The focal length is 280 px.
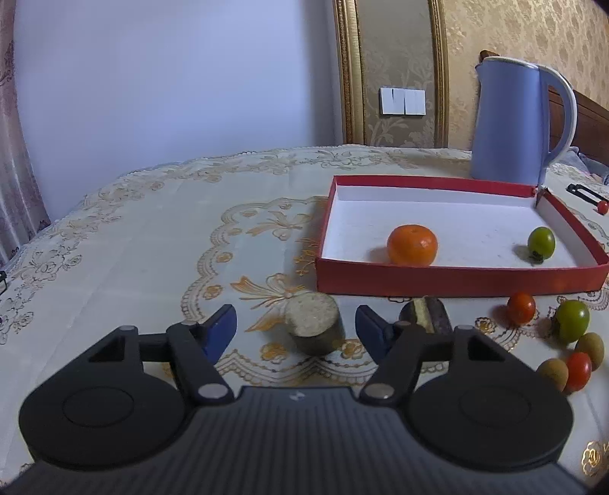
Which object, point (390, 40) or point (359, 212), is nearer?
point (359, 212)

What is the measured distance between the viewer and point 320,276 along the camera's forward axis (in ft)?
0.703

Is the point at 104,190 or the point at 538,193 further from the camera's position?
the point at 104,190

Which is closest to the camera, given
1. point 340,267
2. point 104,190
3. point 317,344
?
point 317,344

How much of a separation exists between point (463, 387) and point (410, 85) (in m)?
0.986

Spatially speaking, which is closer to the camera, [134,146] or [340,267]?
[340,267]

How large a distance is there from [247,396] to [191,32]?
1.004 m

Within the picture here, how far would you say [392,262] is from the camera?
233 mm

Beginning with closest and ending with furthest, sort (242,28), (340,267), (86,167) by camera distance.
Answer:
(340,267)
(242,28)
(86,167)

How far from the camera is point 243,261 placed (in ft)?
0.887

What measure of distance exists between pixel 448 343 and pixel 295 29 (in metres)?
0.978

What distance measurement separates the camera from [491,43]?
761 mm

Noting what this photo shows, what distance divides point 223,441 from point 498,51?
1438 mm

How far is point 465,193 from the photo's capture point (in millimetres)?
331

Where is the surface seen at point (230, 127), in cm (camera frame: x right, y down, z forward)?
(-22.0, -37.8, 87.1)

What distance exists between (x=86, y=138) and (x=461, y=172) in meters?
1.144

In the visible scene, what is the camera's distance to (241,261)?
26.9 centimetres

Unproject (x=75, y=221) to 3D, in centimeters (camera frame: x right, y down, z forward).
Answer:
(-42.1, -3.9, 41.8)

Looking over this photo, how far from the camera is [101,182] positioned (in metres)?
0.858

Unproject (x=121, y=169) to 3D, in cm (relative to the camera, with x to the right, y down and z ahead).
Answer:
(-63.4, -25.8, 85.7)

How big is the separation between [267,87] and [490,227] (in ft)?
2.620

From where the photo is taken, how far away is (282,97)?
85.1cm

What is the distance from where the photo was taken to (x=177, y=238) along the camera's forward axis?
323 millimetres
